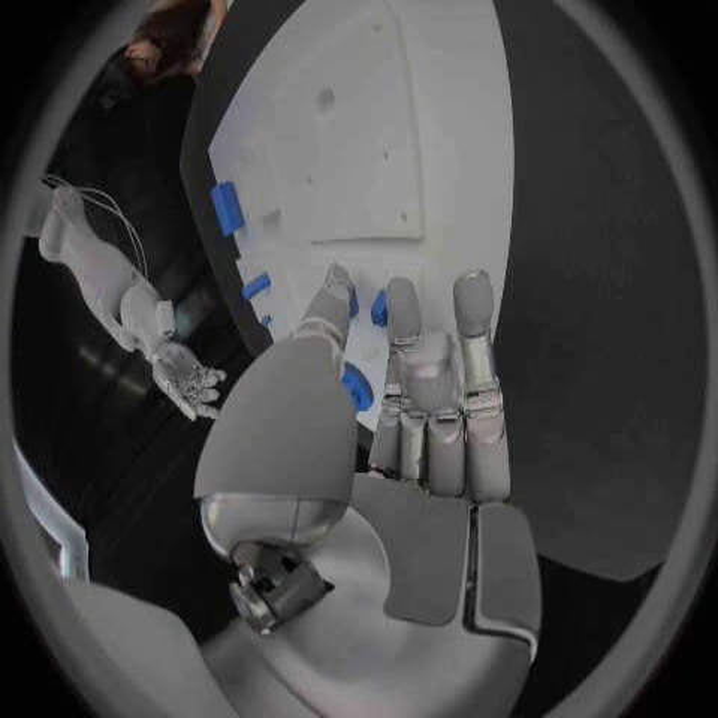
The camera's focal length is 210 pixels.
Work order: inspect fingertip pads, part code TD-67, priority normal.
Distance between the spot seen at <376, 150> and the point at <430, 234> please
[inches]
Estimated: 2.0 inches.
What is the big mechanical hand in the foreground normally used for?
A robotic hand like that is normally used for grasping and handling objects.
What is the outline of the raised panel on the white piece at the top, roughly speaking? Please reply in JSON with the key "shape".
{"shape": "four-sided"}
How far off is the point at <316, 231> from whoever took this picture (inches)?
Its depth is about 6.1 inches.
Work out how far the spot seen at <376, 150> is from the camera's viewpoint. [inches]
Close to 3.7 inches.
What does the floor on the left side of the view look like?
It is dark, nearly black, with a slight shine.
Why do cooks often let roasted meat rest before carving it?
Resting helps the meat hold on to its juices when it is cut.
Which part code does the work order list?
Part code TD-67.
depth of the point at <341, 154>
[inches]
Close to 4.2 inches.
